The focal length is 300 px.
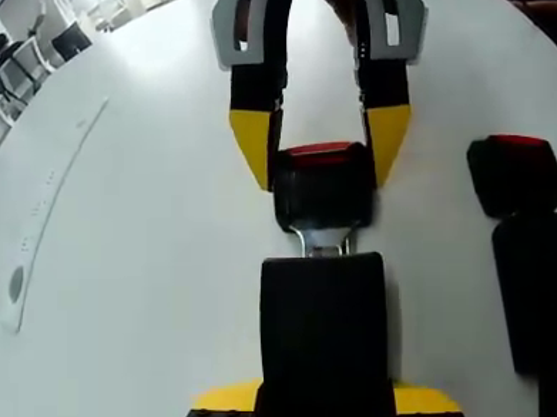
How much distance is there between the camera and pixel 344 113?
0.642 feet

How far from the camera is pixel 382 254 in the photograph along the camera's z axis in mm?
139

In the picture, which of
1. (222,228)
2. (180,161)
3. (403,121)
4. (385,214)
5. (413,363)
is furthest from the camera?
(180,161)

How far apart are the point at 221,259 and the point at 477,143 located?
0.157 meters

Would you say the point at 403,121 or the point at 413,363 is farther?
the point at 403,121

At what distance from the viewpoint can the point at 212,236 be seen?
0.557ft

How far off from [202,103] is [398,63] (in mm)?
173

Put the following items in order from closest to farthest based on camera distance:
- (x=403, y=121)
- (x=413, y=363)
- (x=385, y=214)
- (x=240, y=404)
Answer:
(x=240, y=404) → (x=413, y=363) → (x=403, y=121) → (x=385, y=214)

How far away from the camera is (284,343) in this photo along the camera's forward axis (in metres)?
0.101

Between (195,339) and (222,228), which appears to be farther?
(222,228)

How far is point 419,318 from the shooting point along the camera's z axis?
0.390 feet

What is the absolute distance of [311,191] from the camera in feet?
0.474

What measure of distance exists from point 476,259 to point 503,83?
0.169m

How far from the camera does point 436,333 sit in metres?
0.113

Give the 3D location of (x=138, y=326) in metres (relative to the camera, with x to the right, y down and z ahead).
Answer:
(-0.084, 0.066, 0.153)

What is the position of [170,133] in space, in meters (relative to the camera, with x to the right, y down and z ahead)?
(-0.091, -0.063, 0.234)

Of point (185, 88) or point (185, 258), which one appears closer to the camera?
point (185, 258)

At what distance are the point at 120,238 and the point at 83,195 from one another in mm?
84

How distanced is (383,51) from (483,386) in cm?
16.0

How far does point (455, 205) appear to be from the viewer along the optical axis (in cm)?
14.2

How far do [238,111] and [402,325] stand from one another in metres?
0.128

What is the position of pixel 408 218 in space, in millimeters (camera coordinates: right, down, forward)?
(67, 4, 145)

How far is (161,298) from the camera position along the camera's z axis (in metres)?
0.159
